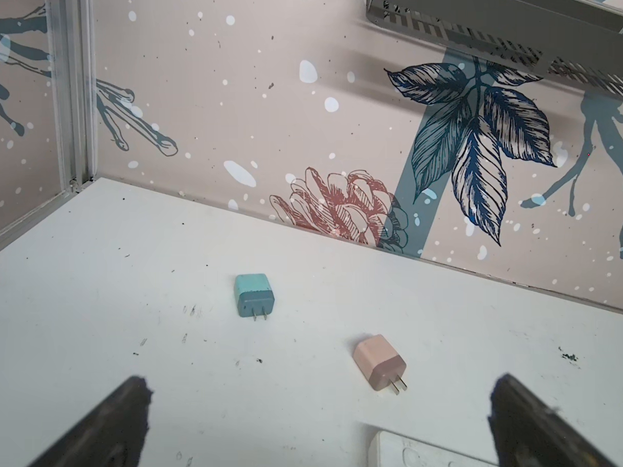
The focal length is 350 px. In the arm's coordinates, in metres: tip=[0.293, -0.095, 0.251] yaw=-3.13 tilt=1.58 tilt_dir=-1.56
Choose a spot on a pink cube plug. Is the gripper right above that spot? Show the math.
Pink cube plug: pixel (379, 362)
Going straight down, the gripper lands: below the picture
Gap right in the picture ≈ 0.133 m
Gap up in the picture ≈ 0.202 m
Picture right, in the arm's axes = (cos(yaw), sin(yaw)) = (cos(-3.13), sin(-3.13)) = (-1.000, -0.012)
Picture up, in the arm's axes = (-sin(yaw), cos(yaw)) = (0.012, -1.000)
Move = gap right * picture right + gap up * picture up = 0.133 * (-1.000, -0.012) + 0.202 * (0.012, -1.000) = (-0.131, -0.204) m
New position = tip + move = (0.293, -0.095) + (-0.131, -0.204) = (0.162, -0.299) m
Distance to move = sqrt((-0.131)^2 + (-0.204)^2) = 0.242 m
Lined up (within 0.02 m)? 0.242 >= 0.02, so no
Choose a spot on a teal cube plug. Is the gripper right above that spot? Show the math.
Teal cube plug: pixel (254, 293)
Going straight down, the gripper lands: below the picture
Gap right in the picture ≈ -0.015 m
Gap up in the picture ≈ 0.264 m
Picture right, in the arm's axes = (cos(yaw), sin(yaw)) = (cos(-3.13), sin(-3.13)) = (-1.000, -0.012)
Picture up, in the arm's axes = (-sin(yaw), cos(yaw)) = (0.012, -1.000)
Move = gap right * picture right + gap up * picture up = -0.015 * (-1.000, -0.012) + 0.264 * (0.012, -1.000) = (0.018, -0.264) m
New position = tip + move = (0.293, -0.095) + (0.018, -0.264) = (0.311, -0.359) m
Distance to move = sqrt(0.018^2 + (-0.264)^2) = 0.265 m
Lined up (within 0.02 m)? 0.265 >= 0.02, so no
